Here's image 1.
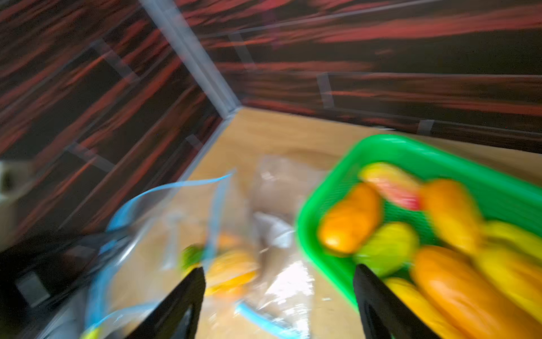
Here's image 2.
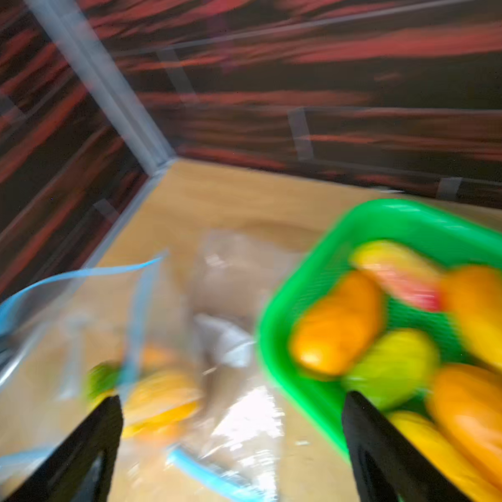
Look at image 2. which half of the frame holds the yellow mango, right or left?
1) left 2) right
2)
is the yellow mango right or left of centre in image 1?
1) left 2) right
2)
